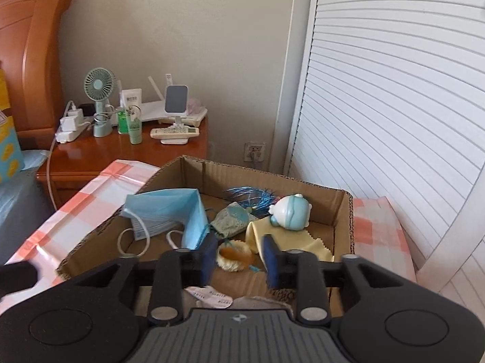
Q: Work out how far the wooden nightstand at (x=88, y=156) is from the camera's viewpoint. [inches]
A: about 23.5 in
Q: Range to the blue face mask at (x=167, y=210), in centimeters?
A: about 29.0 cm
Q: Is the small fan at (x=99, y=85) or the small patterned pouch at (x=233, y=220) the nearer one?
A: the small patterned pouch
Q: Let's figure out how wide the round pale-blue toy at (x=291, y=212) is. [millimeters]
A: about 54 mm
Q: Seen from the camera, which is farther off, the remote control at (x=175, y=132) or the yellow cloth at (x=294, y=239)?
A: the remote control
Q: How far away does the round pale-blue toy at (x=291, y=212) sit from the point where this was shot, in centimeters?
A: about 31.3 cm
